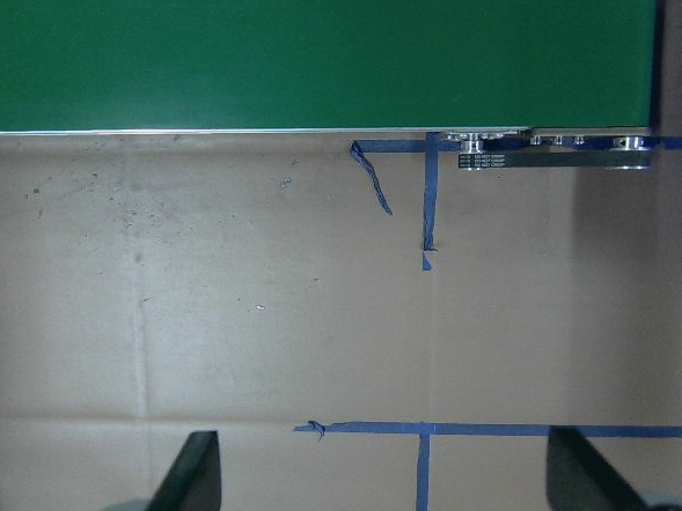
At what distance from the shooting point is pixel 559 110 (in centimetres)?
35.2

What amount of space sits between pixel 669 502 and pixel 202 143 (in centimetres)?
50.1

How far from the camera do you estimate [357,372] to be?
1.507 feet

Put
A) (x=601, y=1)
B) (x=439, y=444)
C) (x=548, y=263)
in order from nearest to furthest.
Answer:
(x=601, y=1), (x=548, y=263), (x=439, y=444)

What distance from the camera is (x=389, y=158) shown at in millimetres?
429

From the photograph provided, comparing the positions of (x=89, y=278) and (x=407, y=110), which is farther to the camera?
(x=89, y=278)

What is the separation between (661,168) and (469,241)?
15.9cm

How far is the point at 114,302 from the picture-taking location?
1.501ft

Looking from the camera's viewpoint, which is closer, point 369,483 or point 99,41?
point 99,41

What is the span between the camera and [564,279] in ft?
1.441

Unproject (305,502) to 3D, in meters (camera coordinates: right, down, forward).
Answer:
(-0.032, 0.220, 0.481)

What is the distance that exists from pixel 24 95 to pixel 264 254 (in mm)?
205

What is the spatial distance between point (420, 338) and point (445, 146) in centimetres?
15.9

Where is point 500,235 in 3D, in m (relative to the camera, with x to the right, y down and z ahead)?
(0.129, -0.016, 0.436)

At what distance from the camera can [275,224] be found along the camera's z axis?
0.442m

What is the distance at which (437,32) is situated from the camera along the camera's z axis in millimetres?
349

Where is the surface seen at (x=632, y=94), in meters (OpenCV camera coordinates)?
(0.190, -0.105, 0.349)

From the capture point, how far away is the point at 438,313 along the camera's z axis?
448mm

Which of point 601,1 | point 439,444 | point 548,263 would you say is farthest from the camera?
point 439,444

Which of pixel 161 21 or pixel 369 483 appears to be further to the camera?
pixel 369 483

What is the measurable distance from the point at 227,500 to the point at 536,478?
0.273m

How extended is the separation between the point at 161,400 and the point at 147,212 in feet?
0.542

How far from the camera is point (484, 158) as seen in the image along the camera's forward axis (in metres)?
0.379
